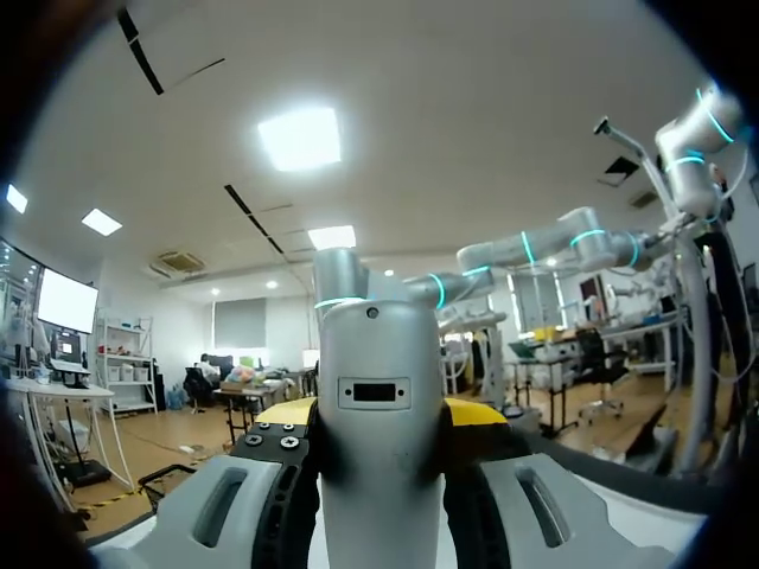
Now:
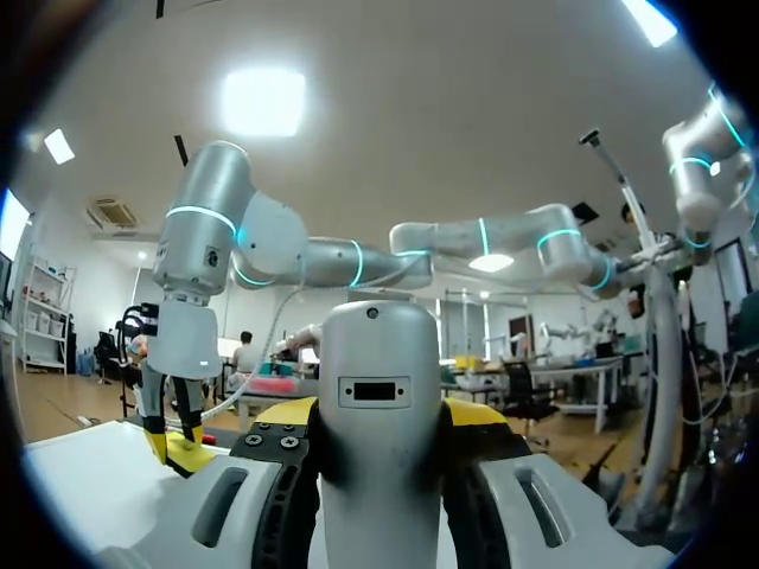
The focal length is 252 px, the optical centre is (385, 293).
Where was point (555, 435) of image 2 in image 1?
[631, 397]
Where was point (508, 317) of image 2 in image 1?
[577, 281]
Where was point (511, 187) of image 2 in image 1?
[551, 158]
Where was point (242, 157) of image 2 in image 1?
[352, 251]
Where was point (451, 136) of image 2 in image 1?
[482, 126]
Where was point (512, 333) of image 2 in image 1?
[585, 297]
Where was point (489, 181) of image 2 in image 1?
[529, 158]
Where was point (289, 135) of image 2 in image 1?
[336, 161]
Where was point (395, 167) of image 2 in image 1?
[440, 165]
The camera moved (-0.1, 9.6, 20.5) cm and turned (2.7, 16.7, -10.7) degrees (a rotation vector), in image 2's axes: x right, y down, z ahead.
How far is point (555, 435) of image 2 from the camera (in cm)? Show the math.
Same point in image 1: (631, 397)
Lens distortion: too large to triangulate
Estimated depth: about 196.6 cm
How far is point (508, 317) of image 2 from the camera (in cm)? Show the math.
Same point in image 1: (577, 281)
Lens distortion: too large to triangulate
Estimated depth: about 563.7 cm
